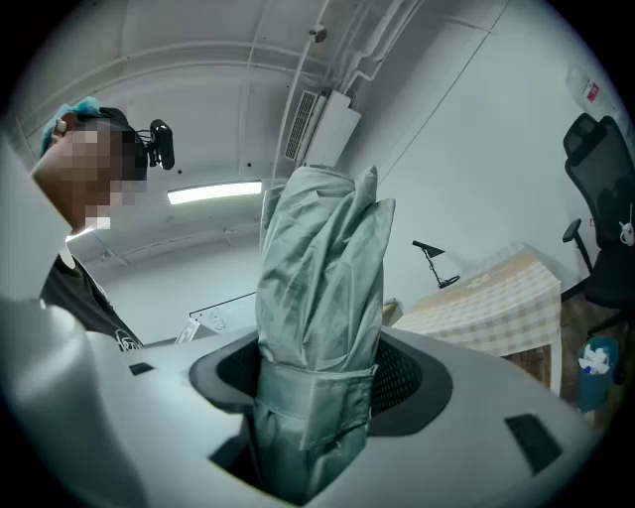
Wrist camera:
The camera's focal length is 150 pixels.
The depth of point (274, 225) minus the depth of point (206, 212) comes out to -2197 millimetres.
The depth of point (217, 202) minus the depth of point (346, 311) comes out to 2163 millimetres.
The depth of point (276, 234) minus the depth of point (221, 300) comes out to -2119 millimetres.
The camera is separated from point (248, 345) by 74 millimetres.
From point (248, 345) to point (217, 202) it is 2889 millimetres.
